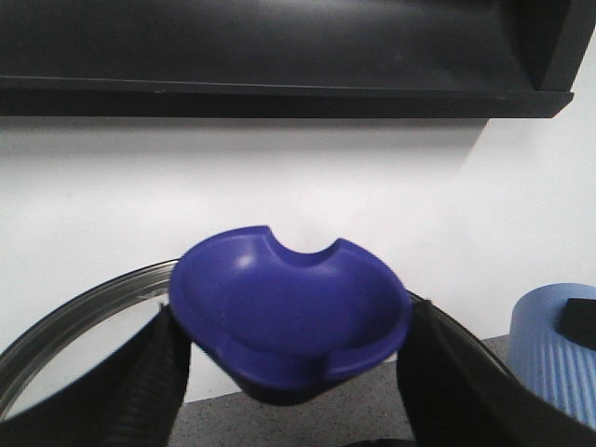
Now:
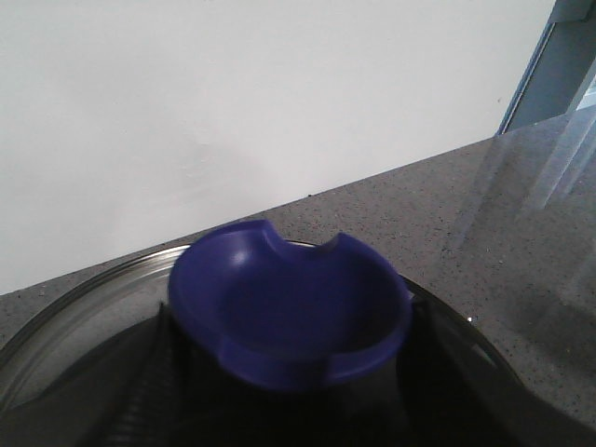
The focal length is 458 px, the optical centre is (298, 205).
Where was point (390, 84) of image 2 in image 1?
[532, 251]
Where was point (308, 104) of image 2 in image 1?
[454, 266]
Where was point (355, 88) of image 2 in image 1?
[498, 254]
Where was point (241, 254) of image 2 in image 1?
moved
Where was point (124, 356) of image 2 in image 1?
on the gripper
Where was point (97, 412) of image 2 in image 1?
on the gripper
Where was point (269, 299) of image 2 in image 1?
moved
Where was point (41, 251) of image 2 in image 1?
hidden
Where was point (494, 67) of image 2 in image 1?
out of view
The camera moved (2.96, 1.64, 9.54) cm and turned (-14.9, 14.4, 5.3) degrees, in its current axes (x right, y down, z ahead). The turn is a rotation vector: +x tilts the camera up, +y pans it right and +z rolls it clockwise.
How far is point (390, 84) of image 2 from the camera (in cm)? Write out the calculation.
In image 1: (532, 251)
Lens distortion: small
Corrected for the turn = (532, 251) rotated by (14.9, -14.4, -5.3) degrees = (400, 117)
Shift in y = 117 - 84 = 33 px
Pixels from centre = 117 - 205 = -88 px
Depth = (focal length * move down - pixels from centre * move ahead) / shift = (458 * 1.64 - (-88) * 9.54) / 33 = (751.12 - (-839.52)) / 33 = 1590.64 / 33 = 48.2 cm
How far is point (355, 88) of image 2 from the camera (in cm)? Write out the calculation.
In image 1: (498, 254)
Lens distortion: small
Corrected for the turn = (498, 254) rotated by (14.9, -14.4, -5.3) degrees = (371, 122)
Shift in y = 122 - 88 = 34 px
Pixels from centre = 122 - 205 = -83 px
Depth = (focal length * move down - pixels from centre * move ahead) / shift = (458 * 1.64 - (-83) * 9.54) / 34 = (751.12 - (-791.82)) / 34 = 1542.94 / 34 = 45.4 cm
